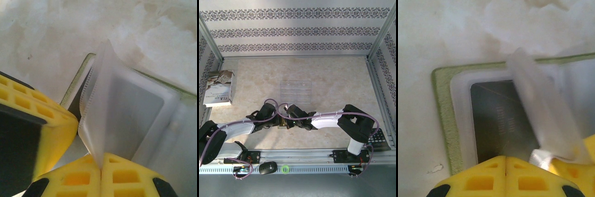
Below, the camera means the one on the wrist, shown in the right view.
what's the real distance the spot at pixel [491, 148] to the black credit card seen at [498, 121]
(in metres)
Just about 0.015 m.
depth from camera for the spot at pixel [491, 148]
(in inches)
Close to 4.1 in.
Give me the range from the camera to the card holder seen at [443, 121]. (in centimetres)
The camera is 9.2 cm from the card holder seen at [443, 121].
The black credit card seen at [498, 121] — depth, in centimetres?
The black credit card seen at [498, 121] sits about 10.5 cm away.
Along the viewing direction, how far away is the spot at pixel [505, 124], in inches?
That's 4.2 in.
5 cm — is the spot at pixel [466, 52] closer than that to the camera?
No
